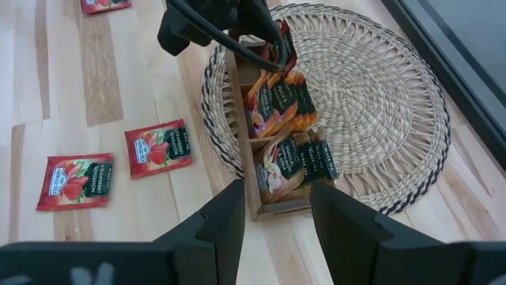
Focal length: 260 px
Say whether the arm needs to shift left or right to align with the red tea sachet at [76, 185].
Left.

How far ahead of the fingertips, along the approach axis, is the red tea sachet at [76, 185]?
16.6 cm.

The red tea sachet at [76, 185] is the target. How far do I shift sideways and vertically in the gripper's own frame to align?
Left: 22.0 cm, then down: 9.4 cm.

